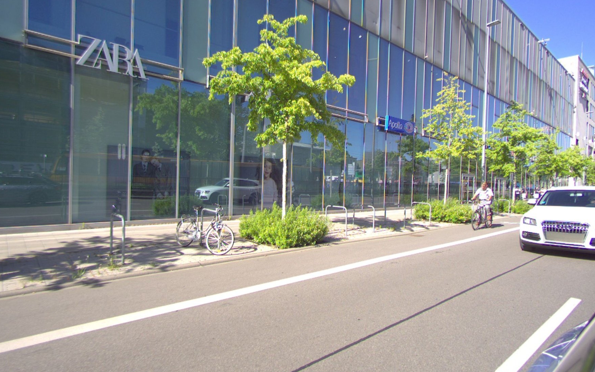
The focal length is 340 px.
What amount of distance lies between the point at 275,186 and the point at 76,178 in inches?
311

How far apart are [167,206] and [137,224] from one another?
11.6 feet

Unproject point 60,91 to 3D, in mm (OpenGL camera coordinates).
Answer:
(-6324, 2430, -8724)

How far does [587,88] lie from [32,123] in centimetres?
7114

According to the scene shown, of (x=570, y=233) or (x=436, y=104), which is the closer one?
(x=570, y=233)

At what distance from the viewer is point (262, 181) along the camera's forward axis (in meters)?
13.2

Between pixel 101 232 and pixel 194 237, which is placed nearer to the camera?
pixel 194 237

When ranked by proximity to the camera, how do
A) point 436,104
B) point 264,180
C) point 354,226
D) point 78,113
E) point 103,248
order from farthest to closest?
point 436,104 > point 264,180 > point 354,226 > point 78,113 > point 103,248

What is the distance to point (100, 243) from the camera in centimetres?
752

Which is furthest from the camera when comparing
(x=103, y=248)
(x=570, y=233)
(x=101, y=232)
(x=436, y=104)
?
(x=436, y=104)

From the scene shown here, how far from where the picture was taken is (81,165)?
9987 mm

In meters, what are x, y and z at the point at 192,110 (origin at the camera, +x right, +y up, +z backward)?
(-3.98, 2.78, -12.67)

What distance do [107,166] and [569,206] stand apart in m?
12.6

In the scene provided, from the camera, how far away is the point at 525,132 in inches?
854

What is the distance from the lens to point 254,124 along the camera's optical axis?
10700 millimetres

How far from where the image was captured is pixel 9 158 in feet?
26.1

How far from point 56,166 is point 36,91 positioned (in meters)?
1.87

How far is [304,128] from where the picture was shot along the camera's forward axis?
9.68 metres

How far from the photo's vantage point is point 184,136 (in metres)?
14.4

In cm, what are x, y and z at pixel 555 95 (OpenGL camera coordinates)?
(3164, 1075, -4300)

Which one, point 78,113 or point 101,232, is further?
point 78,113

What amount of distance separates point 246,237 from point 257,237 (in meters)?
0.43

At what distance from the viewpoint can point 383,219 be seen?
1466 cm
